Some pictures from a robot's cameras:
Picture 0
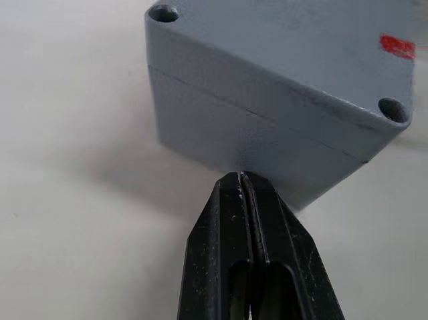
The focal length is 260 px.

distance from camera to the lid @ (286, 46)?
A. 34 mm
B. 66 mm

B

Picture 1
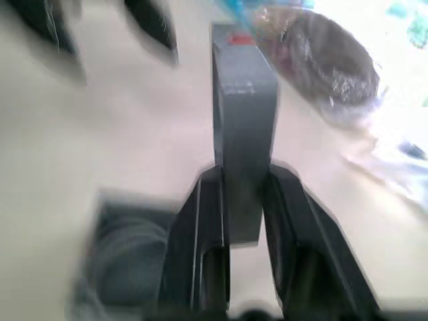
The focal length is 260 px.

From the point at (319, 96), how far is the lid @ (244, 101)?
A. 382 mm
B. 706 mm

A

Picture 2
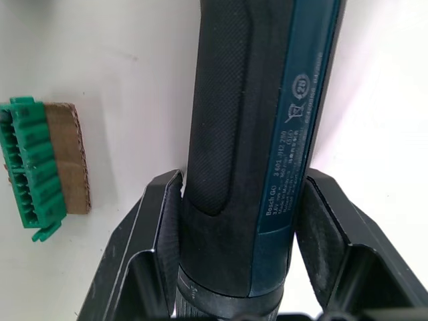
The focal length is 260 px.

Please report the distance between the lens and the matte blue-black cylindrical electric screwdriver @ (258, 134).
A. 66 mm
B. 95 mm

A

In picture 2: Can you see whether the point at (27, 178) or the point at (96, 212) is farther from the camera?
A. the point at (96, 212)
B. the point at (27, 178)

A

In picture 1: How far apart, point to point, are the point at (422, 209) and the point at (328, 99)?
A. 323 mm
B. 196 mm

B

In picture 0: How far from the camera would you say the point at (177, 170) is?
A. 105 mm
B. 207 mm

A

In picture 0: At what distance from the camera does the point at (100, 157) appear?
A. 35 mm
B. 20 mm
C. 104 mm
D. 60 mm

C

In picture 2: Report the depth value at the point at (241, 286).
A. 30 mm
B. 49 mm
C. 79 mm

C

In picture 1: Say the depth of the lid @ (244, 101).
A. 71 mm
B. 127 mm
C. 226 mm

A

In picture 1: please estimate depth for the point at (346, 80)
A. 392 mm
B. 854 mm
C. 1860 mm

A

